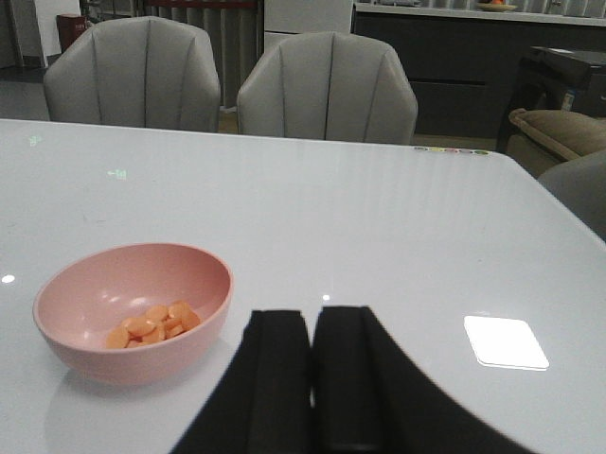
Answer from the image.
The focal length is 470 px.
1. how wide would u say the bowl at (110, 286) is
approx. 12 cm
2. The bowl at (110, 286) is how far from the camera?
approx. 37 cm
